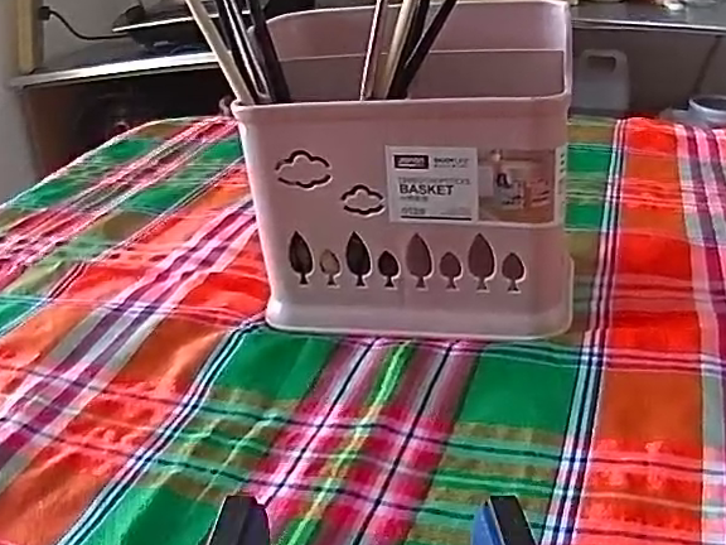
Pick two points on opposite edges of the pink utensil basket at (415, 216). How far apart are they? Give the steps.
Physical size ≈ 13.8 cm
Opposite edges: (249, 172), (564, 169)
Apparent size = √((564 - 249)² + (172 - 169)²) = 315 px
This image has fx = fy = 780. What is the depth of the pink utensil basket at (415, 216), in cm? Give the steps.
Distance = focal length · physical size / apparent size = 780 · 13.8 / 315 = 34.2 cm
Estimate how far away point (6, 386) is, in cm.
34.5
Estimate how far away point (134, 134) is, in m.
0.732
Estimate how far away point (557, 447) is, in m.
0.276
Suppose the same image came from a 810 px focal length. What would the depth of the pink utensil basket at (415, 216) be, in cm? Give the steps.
Distance = focal length · physical size / apparent size = 810 · 13.8 / 315 = 35.5 cm
